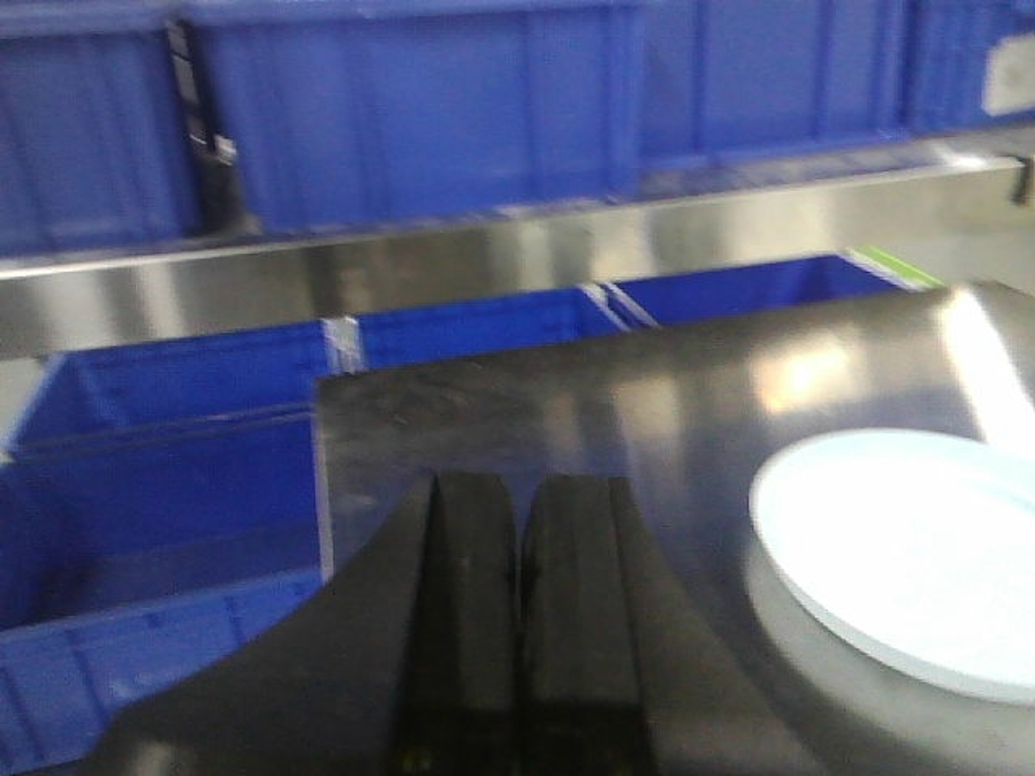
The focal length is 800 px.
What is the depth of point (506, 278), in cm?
61.0
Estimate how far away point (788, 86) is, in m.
0.801
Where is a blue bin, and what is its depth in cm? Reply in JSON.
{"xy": [749, 76], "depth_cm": 78.7}
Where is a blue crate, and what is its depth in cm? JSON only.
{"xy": [393, 109], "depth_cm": 62.5}
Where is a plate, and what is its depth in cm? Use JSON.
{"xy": [896, 534], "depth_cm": 41.1}
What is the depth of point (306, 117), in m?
0.610
